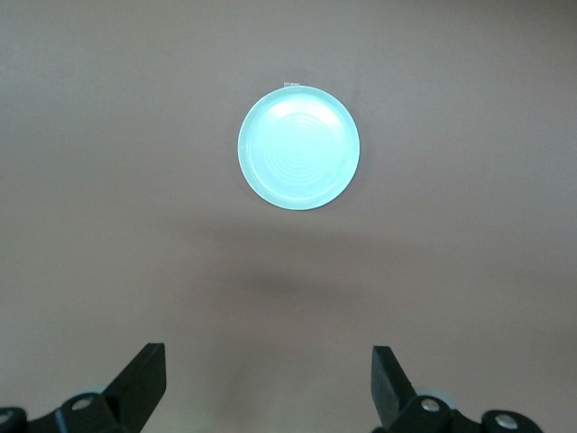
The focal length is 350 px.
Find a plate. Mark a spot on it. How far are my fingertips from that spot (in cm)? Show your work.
Where the fingertips would meet: at (269, 352), depth ~ 16.4 cm
Plate: at (299, 146), depth ~ 54.0 cm
Forward = object depth - fingertip depth = 54.0 - 16.4 = 37.6 cm
Right of the fingertips ~ 2.3 cm
Down from the fingertips ~ -17.6 cm
Total distance = sqrt(forward**2 + right**2 + down**2) = sqrt(37.6**2 + 2.3**2 + (-17.6)**2) = 41.6 cm
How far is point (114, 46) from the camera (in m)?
0.531
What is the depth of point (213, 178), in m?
0.558
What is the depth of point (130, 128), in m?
0.551
